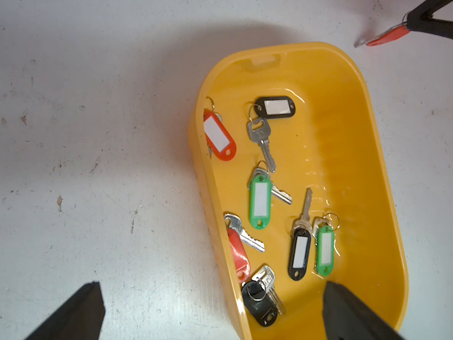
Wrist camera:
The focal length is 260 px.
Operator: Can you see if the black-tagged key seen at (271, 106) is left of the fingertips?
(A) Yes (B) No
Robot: B
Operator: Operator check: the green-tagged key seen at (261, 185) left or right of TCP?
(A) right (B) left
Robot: A
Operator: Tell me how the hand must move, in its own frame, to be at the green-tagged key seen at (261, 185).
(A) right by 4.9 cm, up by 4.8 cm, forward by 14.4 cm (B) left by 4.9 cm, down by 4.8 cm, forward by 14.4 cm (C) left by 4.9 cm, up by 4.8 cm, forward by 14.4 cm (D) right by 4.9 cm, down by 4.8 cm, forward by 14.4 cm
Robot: D
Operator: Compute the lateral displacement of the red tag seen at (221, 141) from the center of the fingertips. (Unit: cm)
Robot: right by 1.0 cm
